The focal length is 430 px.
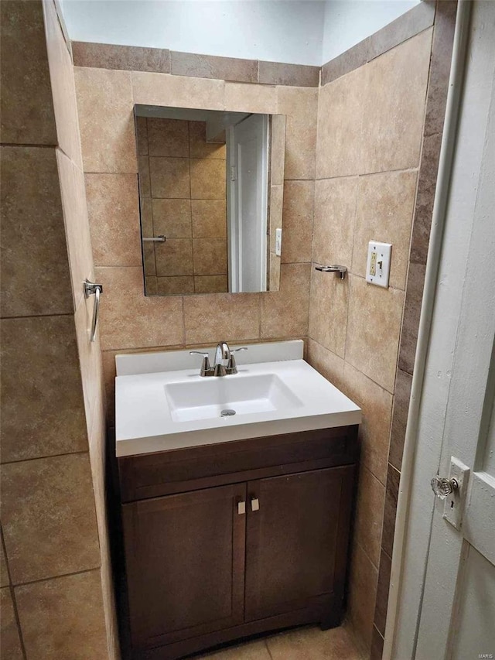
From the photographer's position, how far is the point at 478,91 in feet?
2.80

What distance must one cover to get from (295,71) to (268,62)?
0.10 metres

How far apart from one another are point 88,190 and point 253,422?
0.91 meters

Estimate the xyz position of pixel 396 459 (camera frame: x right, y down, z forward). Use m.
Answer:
(0.42, 0.36, 1.21)

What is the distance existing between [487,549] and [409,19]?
121cm

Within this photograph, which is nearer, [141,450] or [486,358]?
[486,358]

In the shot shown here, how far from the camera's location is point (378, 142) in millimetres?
1209

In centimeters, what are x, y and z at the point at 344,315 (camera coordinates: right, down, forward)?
(33, -5, 147)

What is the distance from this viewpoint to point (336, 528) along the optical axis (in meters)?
1.46

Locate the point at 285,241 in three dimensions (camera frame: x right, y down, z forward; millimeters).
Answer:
(146, -335, 1646)

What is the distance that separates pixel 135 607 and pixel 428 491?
93 centimetres

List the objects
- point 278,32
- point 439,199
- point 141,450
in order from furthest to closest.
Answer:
point 278,32, point 141,450, point 439,199

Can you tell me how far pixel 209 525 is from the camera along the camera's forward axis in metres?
1.32

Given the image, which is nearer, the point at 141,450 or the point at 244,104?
the point at 141,450

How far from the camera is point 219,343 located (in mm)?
1607

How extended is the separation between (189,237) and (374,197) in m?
0.63

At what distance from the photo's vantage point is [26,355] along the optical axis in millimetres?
823

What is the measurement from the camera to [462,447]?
931 mm

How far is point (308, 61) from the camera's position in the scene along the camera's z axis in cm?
150

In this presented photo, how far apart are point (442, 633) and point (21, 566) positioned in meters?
0.98

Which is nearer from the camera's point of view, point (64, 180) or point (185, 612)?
point (64, 180)

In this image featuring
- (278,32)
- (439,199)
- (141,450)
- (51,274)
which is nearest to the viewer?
(51,274)

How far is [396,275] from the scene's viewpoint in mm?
1174
